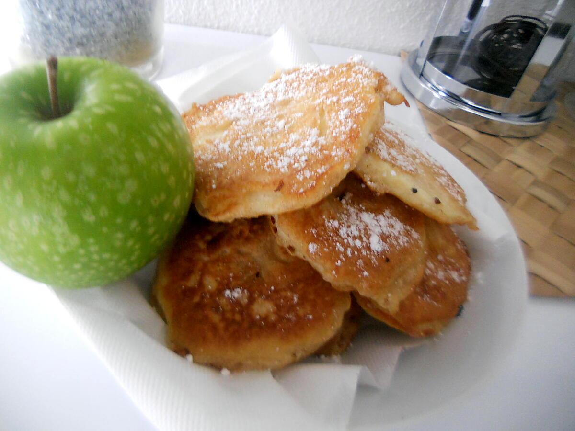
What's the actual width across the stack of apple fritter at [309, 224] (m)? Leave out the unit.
0.130
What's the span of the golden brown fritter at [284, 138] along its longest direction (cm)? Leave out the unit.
8.9
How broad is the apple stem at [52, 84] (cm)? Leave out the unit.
0.3
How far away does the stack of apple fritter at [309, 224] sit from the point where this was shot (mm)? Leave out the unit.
199
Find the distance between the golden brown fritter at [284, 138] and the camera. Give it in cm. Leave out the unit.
20.6
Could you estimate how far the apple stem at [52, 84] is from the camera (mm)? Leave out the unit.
172
